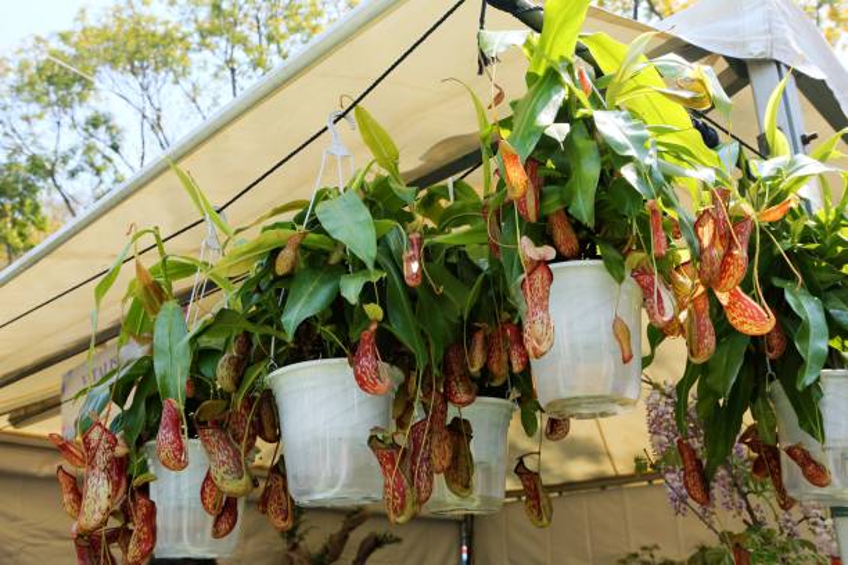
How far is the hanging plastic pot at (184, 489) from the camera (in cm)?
120.0
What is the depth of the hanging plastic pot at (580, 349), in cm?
93.7
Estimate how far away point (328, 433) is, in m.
1.017
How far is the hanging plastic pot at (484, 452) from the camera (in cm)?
118.8
